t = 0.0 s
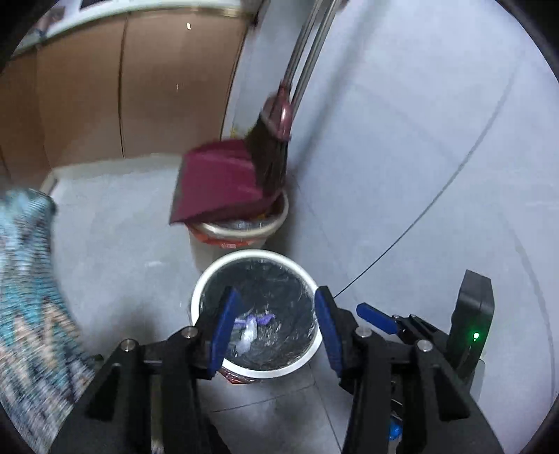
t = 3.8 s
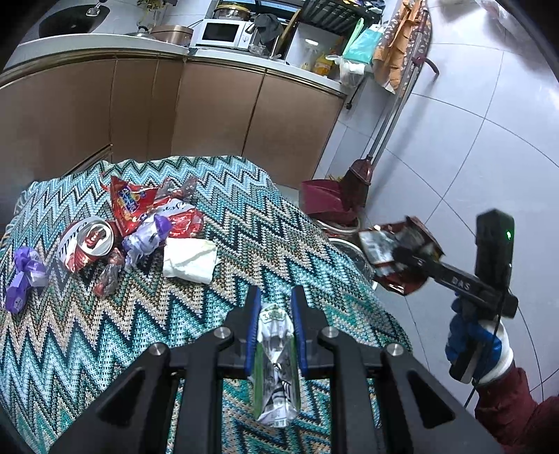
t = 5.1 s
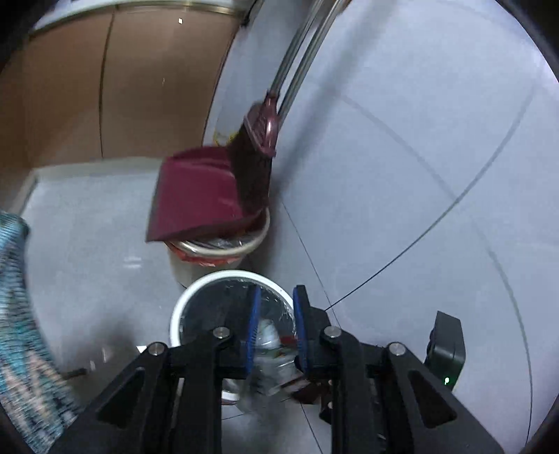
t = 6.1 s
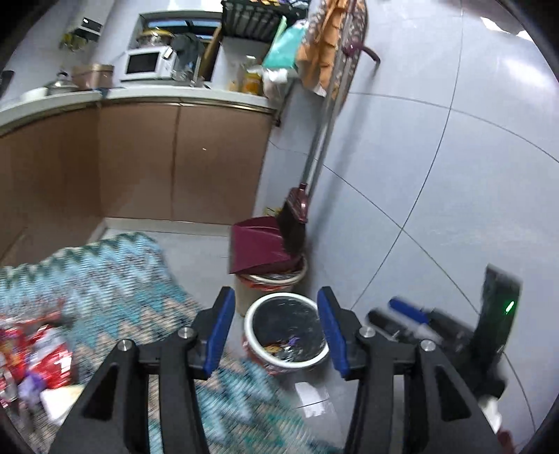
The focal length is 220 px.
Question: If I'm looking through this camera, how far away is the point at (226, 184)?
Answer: 1083 mm.

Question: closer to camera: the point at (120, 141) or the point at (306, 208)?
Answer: The point at (306, 208).

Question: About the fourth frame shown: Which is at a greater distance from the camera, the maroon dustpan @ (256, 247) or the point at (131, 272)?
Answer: The maroon dustpan @ (256, 247).

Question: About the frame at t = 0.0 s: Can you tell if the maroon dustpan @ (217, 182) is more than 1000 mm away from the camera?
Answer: No.

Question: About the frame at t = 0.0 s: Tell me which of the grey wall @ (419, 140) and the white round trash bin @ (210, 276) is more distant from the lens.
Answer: The white round trash bin.

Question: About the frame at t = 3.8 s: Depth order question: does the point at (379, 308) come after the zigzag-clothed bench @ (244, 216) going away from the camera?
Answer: No.

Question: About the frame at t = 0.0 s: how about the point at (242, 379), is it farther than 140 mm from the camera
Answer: Yes.

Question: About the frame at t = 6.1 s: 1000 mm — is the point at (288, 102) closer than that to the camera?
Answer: Yes.

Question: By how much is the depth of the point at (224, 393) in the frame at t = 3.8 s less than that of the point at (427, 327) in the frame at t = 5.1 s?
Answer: 66 mm.

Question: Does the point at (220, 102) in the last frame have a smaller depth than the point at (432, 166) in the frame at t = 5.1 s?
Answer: No.

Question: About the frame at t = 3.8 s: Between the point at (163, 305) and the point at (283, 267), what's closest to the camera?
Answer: The point at (163, 305).

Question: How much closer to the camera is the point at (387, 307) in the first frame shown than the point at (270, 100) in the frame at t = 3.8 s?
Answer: 666 mm.

